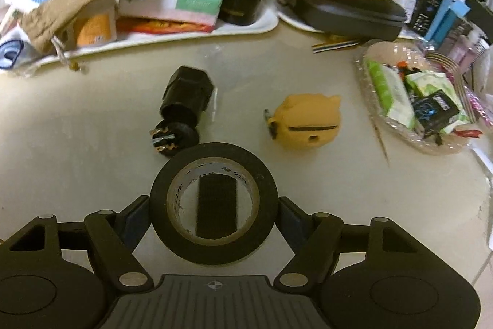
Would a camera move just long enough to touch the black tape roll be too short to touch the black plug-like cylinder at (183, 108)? Yes
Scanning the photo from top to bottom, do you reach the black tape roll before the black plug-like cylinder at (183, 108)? No
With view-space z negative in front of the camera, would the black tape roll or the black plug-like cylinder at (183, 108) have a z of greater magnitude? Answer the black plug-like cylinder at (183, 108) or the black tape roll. The black plug-like cylinder
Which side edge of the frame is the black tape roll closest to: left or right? Left
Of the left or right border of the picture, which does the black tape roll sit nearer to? Left
